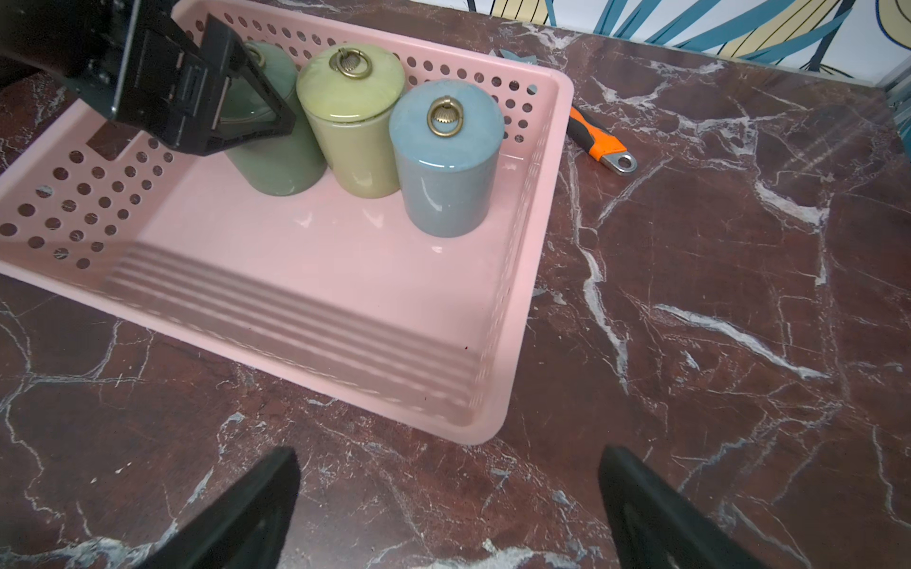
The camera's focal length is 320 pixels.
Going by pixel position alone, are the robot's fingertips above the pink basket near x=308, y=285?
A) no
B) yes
A

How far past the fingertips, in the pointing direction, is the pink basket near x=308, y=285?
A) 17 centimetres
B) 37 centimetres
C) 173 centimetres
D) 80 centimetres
A

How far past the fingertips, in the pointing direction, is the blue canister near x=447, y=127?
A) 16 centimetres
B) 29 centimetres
A

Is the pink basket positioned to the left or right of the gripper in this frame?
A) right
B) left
B

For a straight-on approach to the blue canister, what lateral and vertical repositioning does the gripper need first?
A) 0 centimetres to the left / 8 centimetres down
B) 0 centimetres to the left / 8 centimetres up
B

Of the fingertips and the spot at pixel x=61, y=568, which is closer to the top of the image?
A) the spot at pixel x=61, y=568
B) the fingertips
B

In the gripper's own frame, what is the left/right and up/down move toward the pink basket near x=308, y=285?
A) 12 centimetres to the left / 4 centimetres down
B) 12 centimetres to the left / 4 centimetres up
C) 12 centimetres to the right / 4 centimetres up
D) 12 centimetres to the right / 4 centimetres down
A

